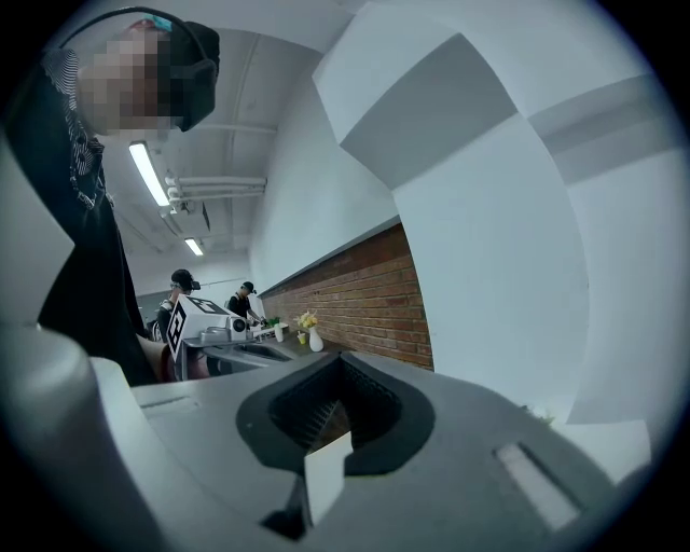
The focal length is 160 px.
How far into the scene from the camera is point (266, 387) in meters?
0.058
